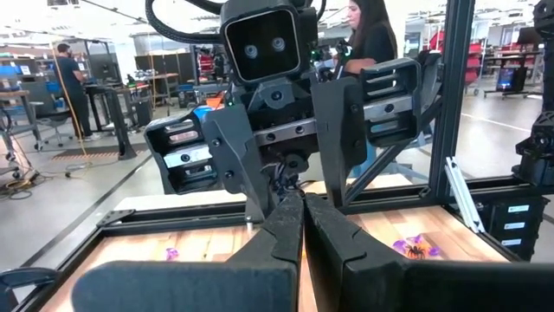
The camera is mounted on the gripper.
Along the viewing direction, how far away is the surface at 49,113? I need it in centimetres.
432.9 centimetres.
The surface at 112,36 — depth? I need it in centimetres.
461.3 centimetres.
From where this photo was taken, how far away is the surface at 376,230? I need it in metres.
0.545 metres.
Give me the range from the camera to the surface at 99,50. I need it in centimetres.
458.2 centimetres.
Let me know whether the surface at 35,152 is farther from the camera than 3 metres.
Yes.
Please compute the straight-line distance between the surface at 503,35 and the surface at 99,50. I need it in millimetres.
6660 millimetres.
